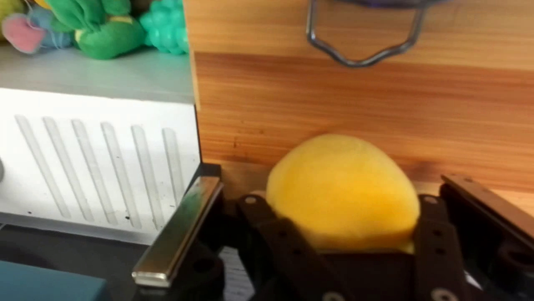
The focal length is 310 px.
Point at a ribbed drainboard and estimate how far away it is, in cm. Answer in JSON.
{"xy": [104, 163], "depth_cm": 18.5}
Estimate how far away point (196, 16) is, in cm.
12.7
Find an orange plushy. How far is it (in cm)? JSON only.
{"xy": [344, 192], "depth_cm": 11.2}
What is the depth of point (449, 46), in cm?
11.8
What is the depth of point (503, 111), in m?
0.128
